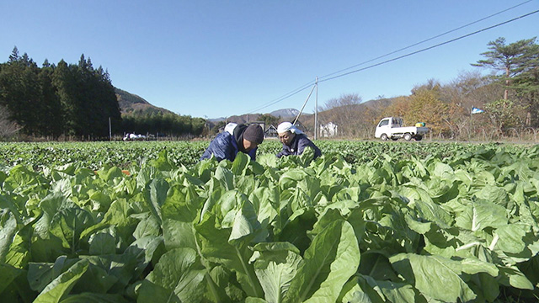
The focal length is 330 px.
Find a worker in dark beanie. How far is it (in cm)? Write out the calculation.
Pixel: (235, 142)
Opposite edges: (200, 157), (263, 132)
Size in pixels = sqrt((263 - 200)^2 + (157 - 132)^2) = 68 px
Real size ≈ 90.8 cm
Depth = focal length * real size / size in pixels = 330 * 90.8 / 68 = 440.6 cm
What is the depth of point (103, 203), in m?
2.673
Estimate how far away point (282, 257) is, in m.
2.343
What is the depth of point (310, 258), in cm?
234.1
